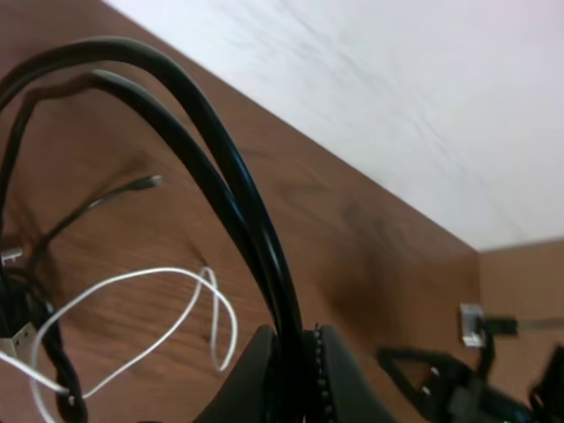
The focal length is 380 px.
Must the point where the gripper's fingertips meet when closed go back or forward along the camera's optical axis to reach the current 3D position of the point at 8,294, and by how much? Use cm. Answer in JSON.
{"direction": "forward", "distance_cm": 19.7}

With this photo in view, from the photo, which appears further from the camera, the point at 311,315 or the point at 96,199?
the point at 311,315

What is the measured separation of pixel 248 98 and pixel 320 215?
196 millimetres

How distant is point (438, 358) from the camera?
0.38 meters

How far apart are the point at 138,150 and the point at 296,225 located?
0.757 ft

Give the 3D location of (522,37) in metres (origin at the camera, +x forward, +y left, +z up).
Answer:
(0.387, -0.252, 0.183)

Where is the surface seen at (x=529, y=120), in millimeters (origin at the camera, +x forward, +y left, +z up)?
(504, -338, 125)

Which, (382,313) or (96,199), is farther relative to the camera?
(382,313)

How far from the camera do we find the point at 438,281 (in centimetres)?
79.6

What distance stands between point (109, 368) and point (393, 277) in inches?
19.11

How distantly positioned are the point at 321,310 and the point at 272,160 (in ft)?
0.72

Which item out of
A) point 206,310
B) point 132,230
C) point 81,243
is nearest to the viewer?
point 81,243

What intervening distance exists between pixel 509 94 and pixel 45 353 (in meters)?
0.56

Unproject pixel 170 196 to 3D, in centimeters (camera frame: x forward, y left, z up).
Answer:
(40.7, 11.6, 1.5)

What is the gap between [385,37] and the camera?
403mm

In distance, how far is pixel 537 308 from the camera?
845mm

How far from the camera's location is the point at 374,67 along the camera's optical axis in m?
0.45

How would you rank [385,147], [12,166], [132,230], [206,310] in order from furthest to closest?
[385,147]
[206,310]
[132,230]
[12,166]

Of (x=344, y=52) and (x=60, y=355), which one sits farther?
(x=344, y=52)

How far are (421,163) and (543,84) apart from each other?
217 millimetres

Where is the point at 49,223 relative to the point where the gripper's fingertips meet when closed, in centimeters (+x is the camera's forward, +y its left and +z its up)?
(22.9, 19.6, 2.4)

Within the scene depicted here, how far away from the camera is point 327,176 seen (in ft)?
1.97

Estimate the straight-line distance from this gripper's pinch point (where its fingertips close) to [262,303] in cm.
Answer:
37.4

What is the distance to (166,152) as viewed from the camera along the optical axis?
41.4 cm

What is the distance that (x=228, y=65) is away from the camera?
46.6 centimetres

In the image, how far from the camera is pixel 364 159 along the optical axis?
0.64 metres

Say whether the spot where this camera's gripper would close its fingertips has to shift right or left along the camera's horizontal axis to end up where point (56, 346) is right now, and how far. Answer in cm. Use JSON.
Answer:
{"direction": "left", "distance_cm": 18.2}
